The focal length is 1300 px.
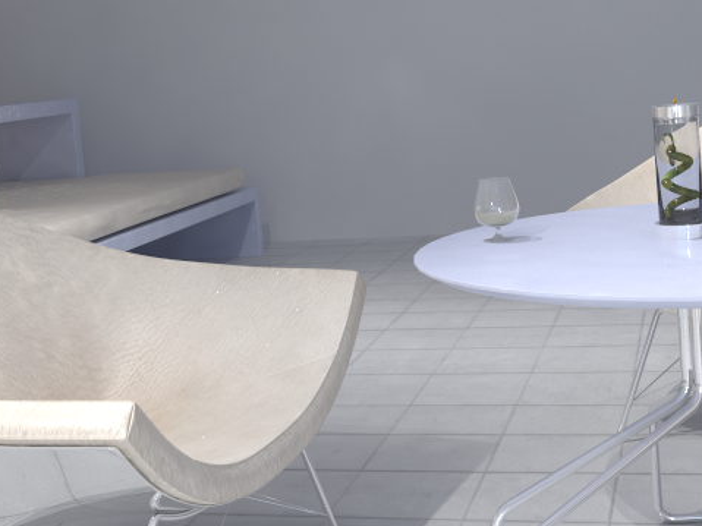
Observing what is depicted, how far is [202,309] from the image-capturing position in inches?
87.6

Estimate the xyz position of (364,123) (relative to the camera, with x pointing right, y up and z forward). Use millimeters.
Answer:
(59, 632, 5872)

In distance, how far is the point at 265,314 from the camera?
85.9 inches

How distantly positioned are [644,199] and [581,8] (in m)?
2.80

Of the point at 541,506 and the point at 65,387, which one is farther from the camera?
the point at 541,506

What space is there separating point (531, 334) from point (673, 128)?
6.47 ft

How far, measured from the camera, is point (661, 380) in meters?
3.15

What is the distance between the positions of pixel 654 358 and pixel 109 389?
1.68 m

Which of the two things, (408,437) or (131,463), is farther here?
(408,437)

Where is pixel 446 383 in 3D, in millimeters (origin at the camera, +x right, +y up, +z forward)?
(235, -296, 3273)

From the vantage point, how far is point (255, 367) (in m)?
2.11

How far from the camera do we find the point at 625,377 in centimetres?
320

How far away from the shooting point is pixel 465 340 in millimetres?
3722

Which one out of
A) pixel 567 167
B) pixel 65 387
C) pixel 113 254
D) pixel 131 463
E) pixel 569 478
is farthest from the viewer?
pixel 567 167

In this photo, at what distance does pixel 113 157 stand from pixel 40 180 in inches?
23.3

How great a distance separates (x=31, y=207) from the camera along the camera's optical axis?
4485 millimetres

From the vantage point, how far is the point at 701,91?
5.49 meters

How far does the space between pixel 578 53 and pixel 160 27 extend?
194 cm

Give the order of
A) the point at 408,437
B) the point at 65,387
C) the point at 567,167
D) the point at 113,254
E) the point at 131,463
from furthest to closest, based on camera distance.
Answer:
the point at 567,167 > the point at 408,437 > the point at 113,254 > the point at 65,387 > the point at 131,463

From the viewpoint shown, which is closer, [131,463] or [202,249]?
[131,463]

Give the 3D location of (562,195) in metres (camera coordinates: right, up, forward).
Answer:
(0.92, 0.30, 5.71)

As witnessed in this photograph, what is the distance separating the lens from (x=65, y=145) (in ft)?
18.9

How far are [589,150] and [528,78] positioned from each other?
41 centimetres
